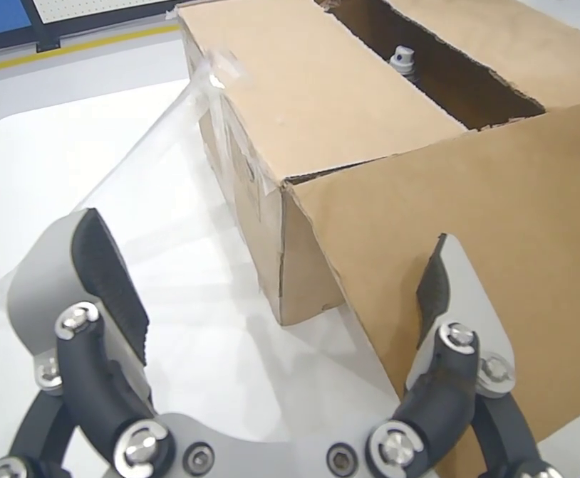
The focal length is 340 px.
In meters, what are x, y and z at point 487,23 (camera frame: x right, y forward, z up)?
(0.168, 0.281, 0.184)

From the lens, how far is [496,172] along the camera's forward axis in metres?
0.162

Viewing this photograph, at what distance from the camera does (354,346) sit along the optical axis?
0.902 feet

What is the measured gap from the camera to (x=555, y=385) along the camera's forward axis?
0.399ft

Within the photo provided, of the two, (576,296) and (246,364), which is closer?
(576,296)

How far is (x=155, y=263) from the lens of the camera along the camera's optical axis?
1.024 feet

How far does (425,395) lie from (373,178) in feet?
0.332

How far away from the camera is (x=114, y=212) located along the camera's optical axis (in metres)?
0.346

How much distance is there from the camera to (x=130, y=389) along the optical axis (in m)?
0.075

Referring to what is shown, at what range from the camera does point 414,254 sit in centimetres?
13.8

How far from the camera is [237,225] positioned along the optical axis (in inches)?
13.22

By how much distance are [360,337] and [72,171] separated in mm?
366

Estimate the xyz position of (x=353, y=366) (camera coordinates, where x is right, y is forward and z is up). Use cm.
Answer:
(4.8, 26.6, -9.7)

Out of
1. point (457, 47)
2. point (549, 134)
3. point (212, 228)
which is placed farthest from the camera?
point (212, 228)

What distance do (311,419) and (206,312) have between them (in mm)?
114

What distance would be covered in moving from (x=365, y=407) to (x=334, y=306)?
0.253 ft

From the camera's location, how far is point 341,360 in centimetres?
26.9

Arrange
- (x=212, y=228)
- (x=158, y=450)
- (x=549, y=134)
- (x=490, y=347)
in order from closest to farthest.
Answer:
(x=158, y=450) < (x=490, y=347) < (x=549, y=134) < (x=212, y=228)

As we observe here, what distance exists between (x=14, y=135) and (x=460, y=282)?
547mm

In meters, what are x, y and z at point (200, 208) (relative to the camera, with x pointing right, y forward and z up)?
(-0.093, 0.352, 0.032)

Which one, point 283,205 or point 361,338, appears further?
point 361,338

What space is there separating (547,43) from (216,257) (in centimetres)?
32.9

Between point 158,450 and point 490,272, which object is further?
point 490,272
